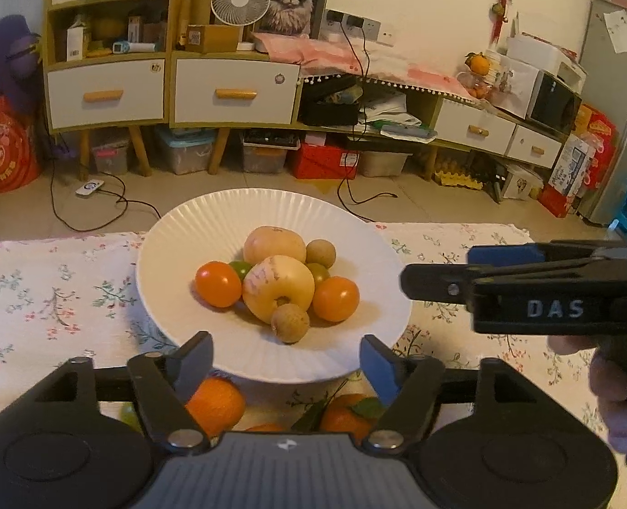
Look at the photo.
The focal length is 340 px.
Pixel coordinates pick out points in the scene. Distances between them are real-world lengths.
spatial distance pixel (242,108) to pixel (495,49) = 1293 mm
pixel (489,37) z distance from camera = 1228 mm
camera range to pixel (352,163) = 1183 mm
farther one between pixel (188,56) and pixel (495,49) = pixel (495,49)
